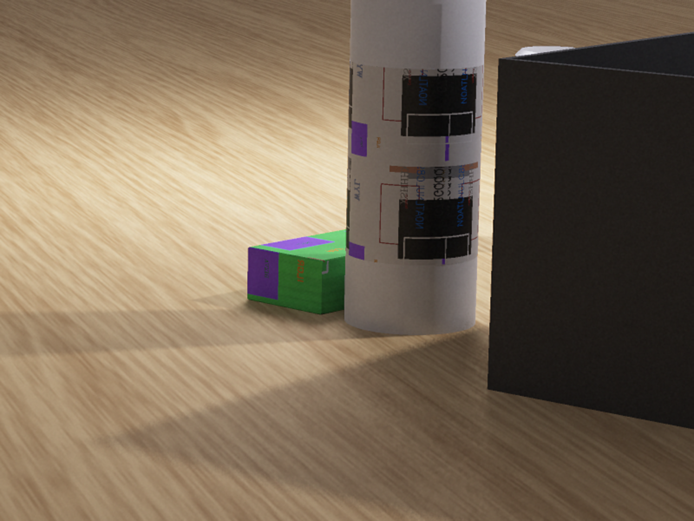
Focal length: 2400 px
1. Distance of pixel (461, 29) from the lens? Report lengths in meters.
1.33 meters, roughly.
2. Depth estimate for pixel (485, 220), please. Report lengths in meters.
Roughly 1.72 meters from the viewpoint.
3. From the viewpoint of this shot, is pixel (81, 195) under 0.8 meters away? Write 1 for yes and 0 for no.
0
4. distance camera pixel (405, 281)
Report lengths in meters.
1.35 meters from the camera.
